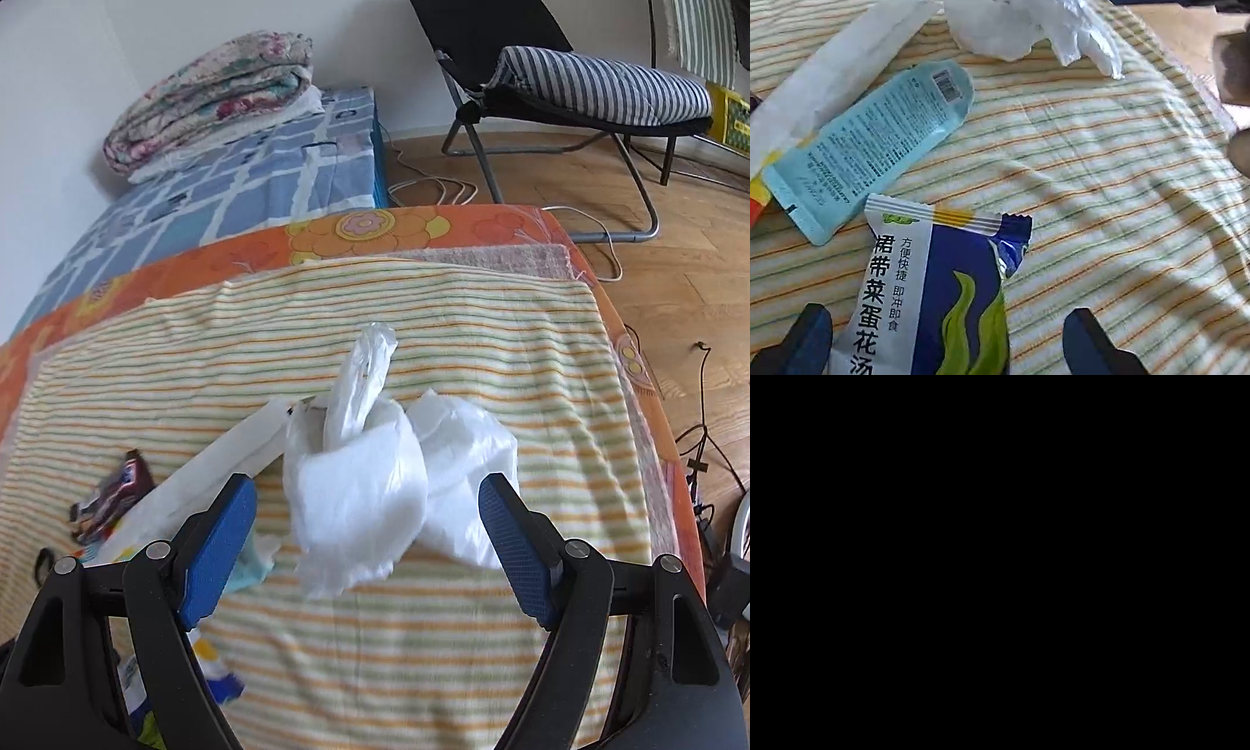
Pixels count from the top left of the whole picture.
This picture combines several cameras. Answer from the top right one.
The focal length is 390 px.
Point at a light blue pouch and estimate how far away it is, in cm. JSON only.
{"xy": [872, 148], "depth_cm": 15.6}
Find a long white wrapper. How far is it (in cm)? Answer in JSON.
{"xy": [815, 104], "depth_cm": 16.0}
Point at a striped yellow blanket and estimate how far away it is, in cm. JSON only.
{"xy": [1100, 204], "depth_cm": 17.6}
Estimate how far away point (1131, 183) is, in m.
0.187
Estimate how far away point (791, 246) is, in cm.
14.3
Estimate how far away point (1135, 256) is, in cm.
16.3
